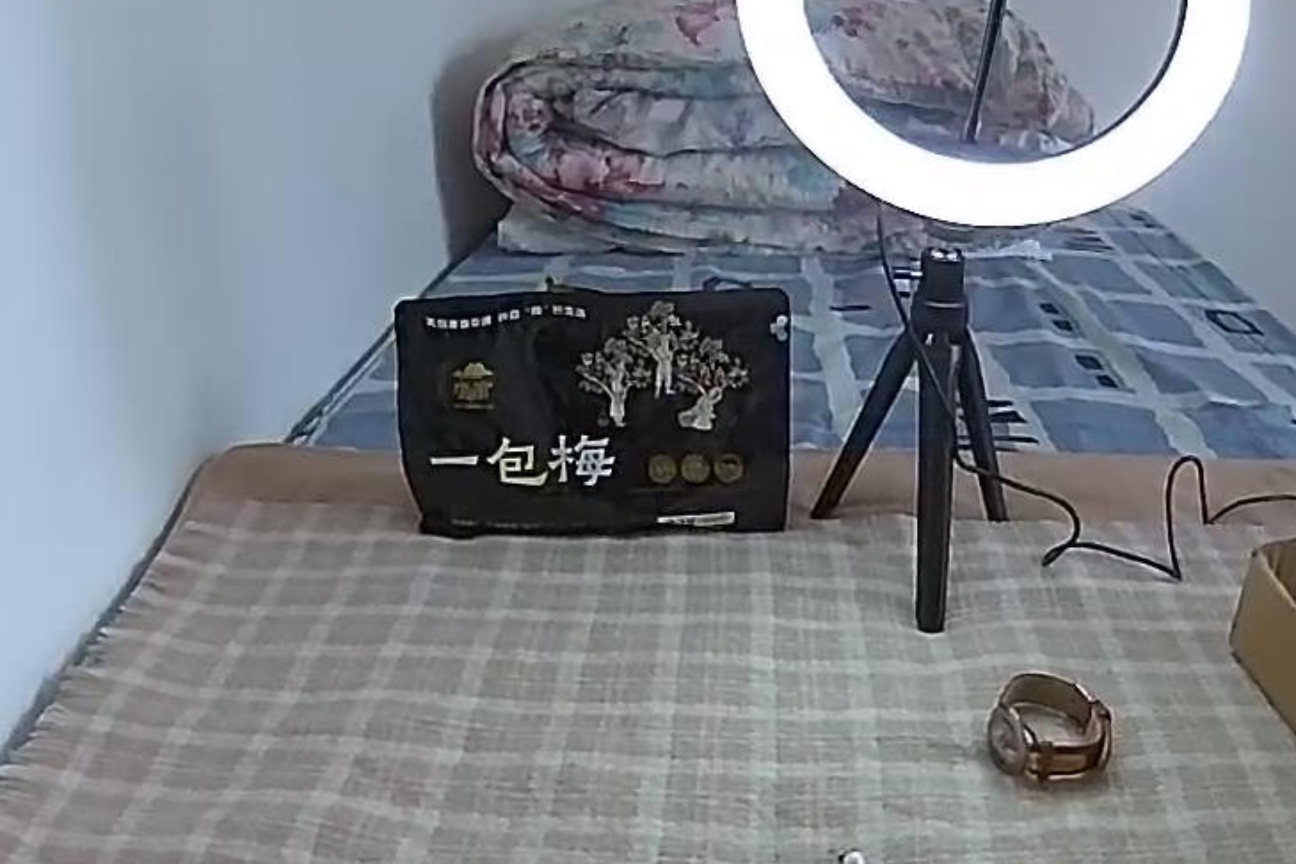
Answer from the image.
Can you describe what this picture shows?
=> A black packet with Chinese writing, a lit ring light on a tripod, a wristwatch and part of a box sit on a bed, with a folded floral quilt at the back.
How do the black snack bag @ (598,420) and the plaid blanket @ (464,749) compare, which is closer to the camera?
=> the plaid blanket
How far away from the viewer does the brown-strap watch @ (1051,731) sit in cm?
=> 51.6 cm
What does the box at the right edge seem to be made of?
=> Cardboard
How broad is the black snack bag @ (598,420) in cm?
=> 14.7 cm
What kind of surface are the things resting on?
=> A bed with checked covers
